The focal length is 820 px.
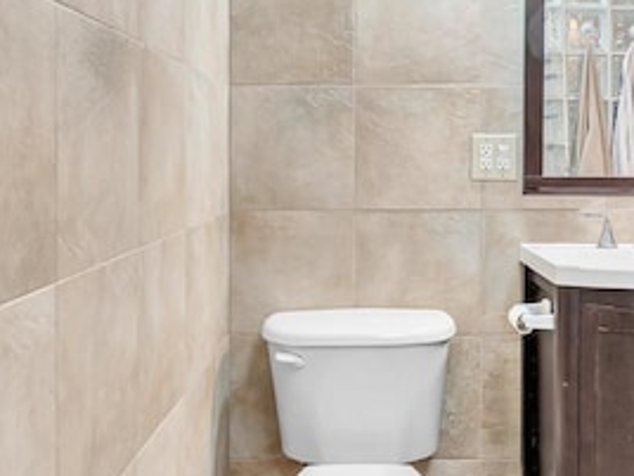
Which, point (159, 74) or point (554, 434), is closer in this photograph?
point (159, 74)

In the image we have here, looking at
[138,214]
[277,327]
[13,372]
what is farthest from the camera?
[277,327]

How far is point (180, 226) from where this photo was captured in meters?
1.70

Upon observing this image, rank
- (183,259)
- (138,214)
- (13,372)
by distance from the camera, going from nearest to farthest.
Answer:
(13,372), (138,214), (183,259)

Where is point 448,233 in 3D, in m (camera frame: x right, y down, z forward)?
(0.37, -0.02, 2.25)

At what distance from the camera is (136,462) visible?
4.57ft

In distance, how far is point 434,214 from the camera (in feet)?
7.39

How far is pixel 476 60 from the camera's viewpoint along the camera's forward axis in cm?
222

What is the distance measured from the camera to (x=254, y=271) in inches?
90.4

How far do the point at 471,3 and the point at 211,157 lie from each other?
0.84 m

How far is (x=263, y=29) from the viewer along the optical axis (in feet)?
7.36

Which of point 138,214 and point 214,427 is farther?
point 214,427

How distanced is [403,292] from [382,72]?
24.2 inches

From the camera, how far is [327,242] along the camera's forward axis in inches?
89.7

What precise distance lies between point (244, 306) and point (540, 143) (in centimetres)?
94

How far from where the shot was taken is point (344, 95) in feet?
7.37

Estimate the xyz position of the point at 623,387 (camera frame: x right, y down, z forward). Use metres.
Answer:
(0.69, 0.33, 1.79)

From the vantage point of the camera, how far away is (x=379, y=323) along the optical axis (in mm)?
2074

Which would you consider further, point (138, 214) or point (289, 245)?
point (289, 245)

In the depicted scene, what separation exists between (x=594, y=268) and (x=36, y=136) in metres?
1.28

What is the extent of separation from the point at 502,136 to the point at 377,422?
33.2 inches

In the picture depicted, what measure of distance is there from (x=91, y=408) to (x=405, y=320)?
3.49 ft

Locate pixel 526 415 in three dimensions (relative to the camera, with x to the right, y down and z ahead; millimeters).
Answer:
(581, 487, 2236)
